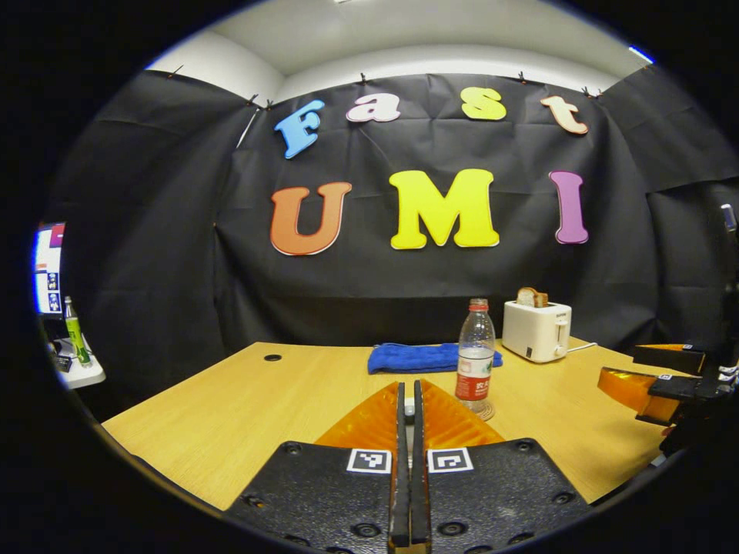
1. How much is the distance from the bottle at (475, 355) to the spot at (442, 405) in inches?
Approximately 9 inches
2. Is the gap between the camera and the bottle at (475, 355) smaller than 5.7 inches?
No
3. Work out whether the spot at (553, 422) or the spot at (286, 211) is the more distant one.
The spot at (286, 211)
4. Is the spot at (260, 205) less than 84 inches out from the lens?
Yes
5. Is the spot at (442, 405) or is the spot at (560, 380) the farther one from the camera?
The spot at (560, 380)
